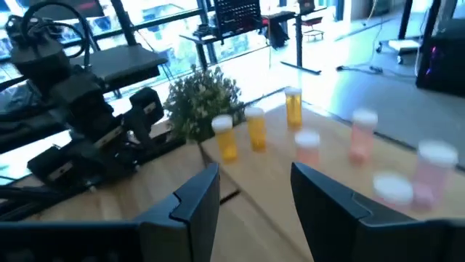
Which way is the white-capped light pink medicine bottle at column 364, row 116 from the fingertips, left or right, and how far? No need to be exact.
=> right: 132 mm
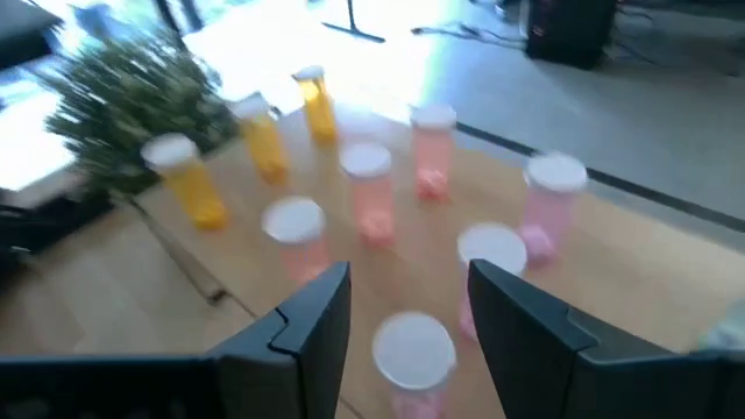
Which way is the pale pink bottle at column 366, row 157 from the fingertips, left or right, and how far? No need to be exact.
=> left: 18 mm
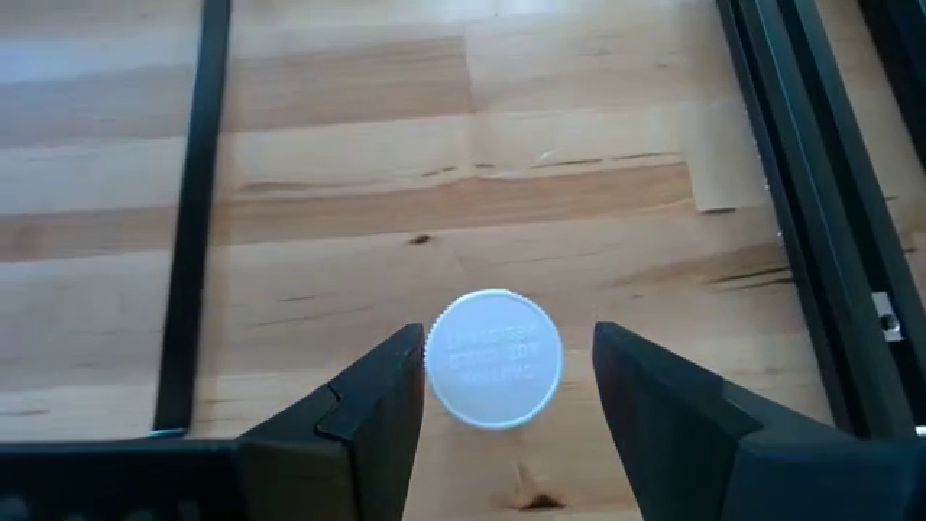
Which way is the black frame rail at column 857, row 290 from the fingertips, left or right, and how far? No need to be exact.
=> right: 104 mm
